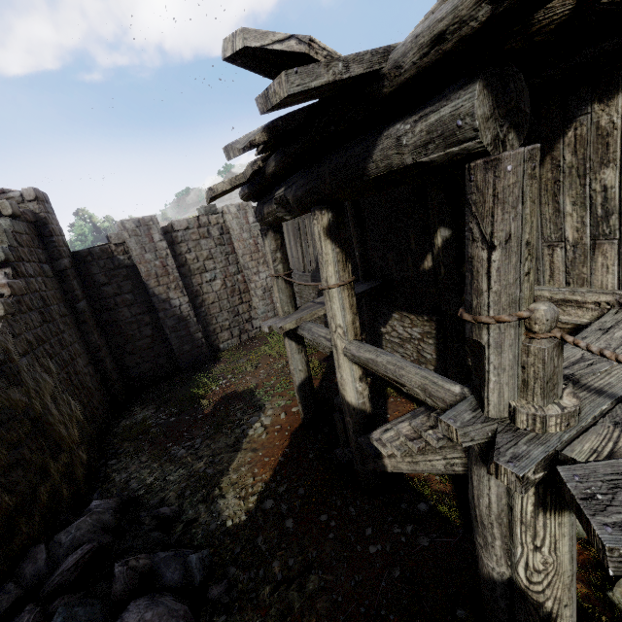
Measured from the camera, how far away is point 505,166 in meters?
1.88

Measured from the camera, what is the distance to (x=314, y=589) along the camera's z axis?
383 centimetres

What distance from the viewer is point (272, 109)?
2221 millimetres

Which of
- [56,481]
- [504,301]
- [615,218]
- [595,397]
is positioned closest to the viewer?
[504,301]

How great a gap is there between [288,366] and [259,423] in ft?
10.4

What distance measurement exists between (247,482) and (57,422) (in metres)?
4.47

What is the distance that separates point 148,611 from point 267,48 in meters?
5.83

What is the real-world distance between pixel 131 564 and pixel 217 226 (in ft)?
40.6

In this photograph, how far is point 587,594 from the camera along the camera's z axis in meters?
3.10

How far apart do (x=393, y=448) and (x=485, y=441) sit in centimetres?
140

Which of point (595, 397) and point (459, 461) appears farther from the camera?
point (459, 461)

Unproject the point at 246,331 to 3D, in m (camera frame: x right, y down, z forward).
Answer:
(-3.18, 1.03, 15.30)

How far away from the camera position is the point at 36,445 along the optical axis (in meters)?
5.84

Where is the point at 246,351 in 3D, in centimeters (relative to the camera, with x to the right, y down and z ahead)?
(-283, 177, 1362)

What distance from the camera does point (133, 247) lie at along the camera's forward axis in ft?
38.5

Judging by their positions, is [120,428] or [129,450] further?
[120,428]

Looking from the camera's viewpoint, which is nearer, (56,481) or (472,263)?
(472,263)

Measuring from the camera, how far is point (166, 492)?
625 cm

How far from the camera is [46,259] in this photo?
372 inches

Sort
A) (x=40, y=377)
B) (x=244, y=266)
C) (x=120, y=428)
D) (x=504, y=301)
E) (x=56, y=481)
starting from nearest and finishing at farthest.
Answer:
(x=504, y=301)
(x=56, y=481)
(x=40, y=377)
(x=120, y=428)
(x=244, y=266)

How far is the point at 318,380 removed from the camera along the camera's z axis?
9.07 metres

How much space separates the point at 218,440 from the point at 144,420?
320cm

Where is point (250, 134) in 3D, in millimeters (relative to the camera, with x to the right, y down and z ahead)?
(-563, -1636, 2885)
